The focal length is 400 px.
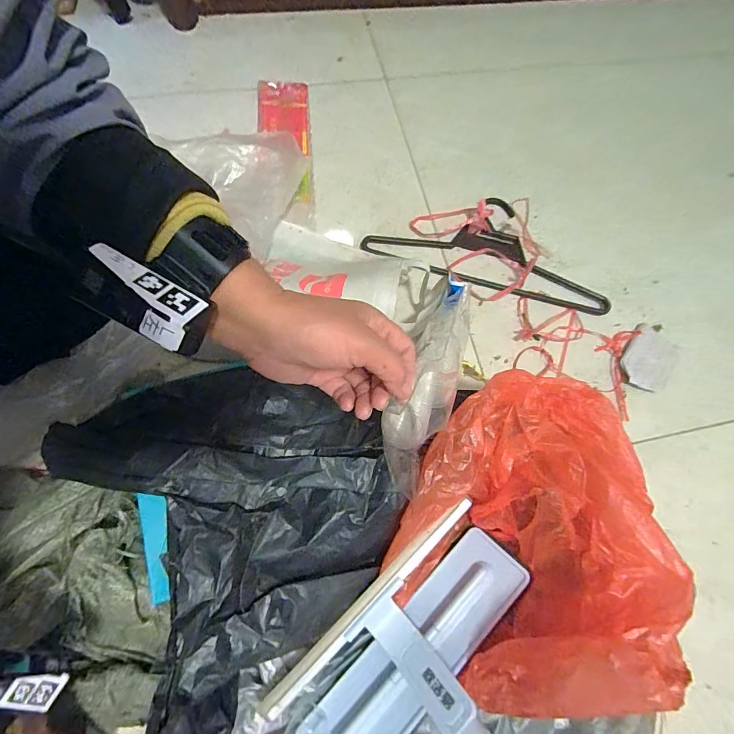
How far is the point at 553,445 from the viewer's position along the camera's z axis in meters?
0.393

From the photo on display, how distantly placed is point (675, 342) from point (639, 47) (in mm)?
720

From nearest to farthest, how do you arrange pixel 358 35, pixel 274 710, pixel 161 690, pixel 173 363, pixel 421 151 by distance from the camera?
1. pixel 161 690
2. pixel 274 710
3. pixel 173 363
4. pixel 421 151
5. pixel 358 35

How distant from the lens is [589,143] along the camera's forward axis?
0.795 meters

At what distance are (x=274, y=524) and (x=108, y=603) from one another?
7.41 inches

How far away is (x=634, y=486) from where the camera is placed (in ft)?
1.299

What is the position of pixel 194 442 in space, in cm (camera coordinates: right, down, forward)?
(-17.1, 7.4, 40.0)

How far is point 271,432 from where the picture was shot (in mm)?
416

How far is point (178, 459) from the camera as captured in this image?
0.391 metres

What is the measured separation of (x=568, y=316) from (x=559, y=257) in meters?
0.112

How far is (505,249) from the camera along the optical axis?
694mm

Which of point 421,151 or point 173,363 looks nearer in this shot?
point 173,363

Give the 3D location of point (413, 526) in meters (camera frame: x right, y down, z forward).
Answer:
(0.048, 0.164, 0.416)

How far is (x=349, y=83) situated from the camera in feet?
2.706

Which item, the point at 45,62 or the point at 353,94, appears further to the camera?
the point at 353,94

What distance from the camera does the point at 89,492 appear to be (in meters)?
0.457

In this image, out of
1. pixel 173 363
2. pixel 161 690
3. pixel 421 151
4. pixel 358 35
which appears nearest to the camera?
pixel 161 690

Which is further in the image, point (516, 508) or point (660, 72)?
point (660, 72)

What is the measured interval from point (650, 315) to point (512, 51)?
636 mm

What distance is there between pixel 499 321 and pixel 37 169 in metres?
0.588

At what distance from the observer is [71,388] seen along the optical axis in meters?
0.419

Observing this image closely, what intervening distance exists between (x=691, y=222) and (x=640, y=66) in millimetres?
403

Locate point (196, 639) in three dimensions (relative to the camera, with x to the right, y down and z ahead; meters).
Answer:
(-0.154, 0.245, 0.363)
